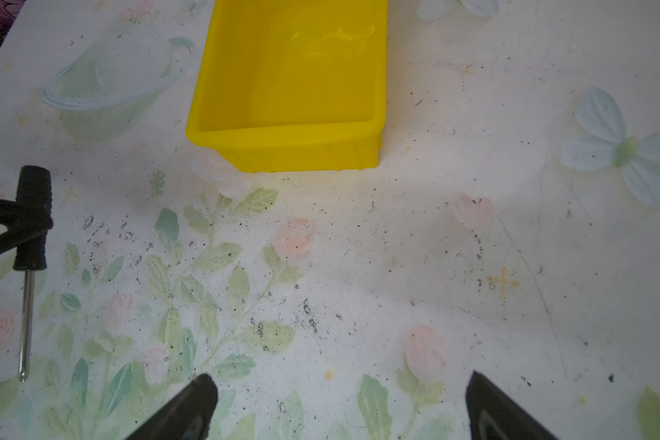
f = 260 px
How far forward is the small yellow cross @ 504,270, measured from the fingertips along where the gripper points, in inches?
4.9 in ahead.

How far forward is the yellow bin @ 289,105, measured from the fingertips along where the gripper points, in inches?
10.9 in ahead.

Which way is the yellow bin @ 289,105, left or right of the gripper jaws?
Pretty sure it's left.

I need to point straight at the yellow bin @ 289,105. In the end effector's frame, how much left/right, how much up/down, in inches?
To line the gripper up with the yellow bin @ 289,105 in its own frame, it should move 2.2 in to the left and 3.3 in up.

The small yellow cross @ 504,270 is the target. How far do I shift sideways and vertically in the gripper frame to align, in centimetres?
Go 14.5 cm to the right and 3.5 cm down.

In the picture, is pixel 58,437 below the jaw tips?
Yes.

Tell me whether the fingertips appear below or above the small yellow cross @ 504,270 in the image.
The fingertips appear below the small yellow cross @ 504,270 in the image.

